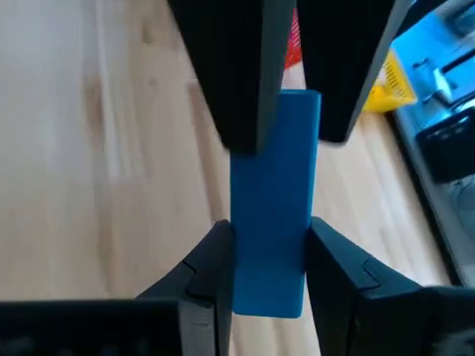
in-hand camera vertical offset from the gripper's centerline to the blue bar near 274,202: Up: 0.6in.
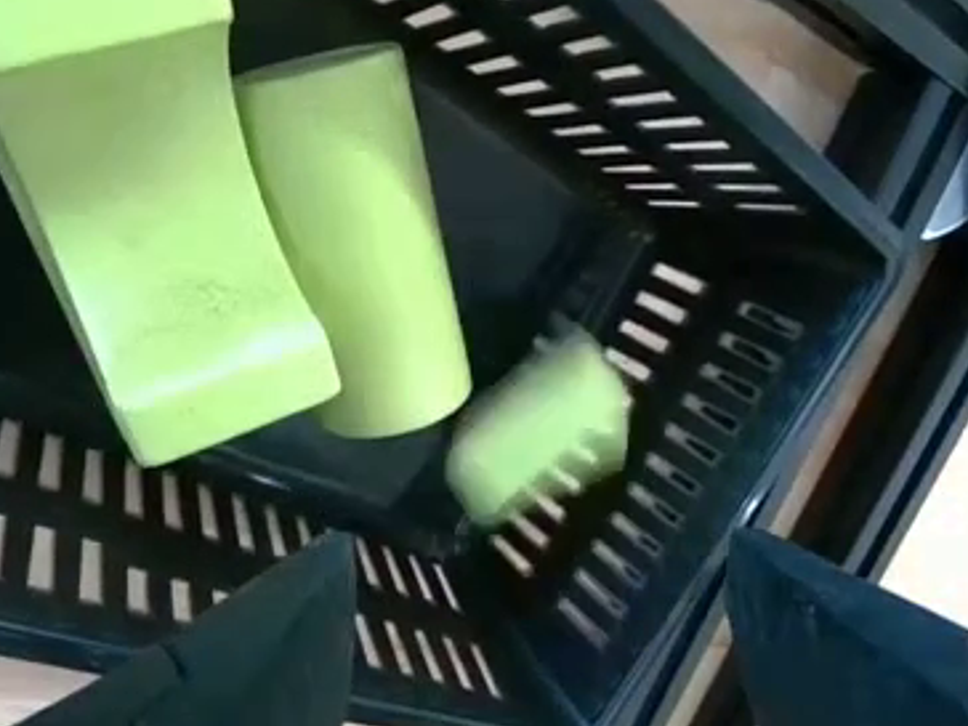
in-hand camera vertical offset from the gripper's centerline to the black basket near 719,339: Up: 0.4in.
